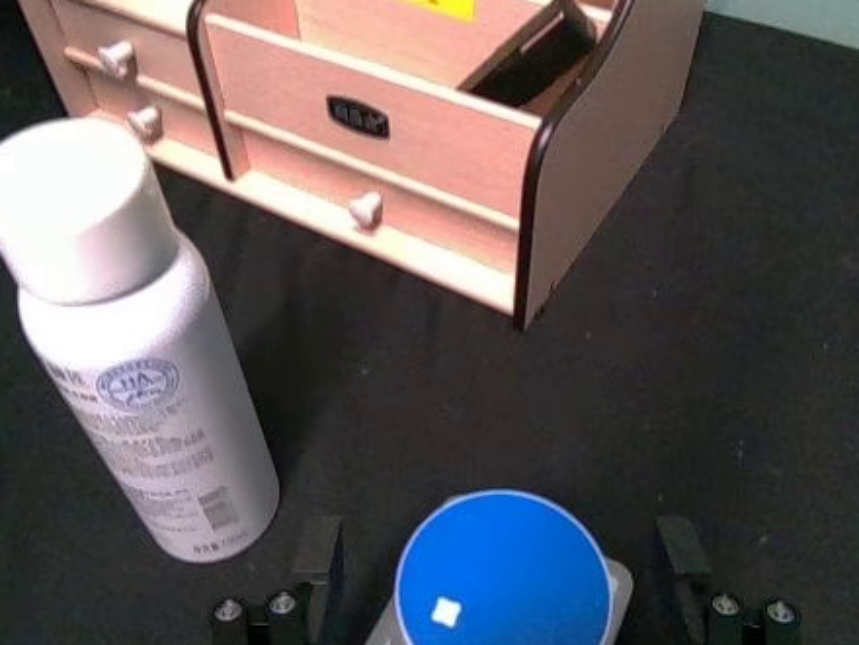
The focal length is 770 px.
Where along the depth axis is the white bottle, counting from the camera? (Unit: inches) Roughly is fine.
7
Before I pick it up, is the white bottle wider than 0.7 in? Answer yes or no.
yes
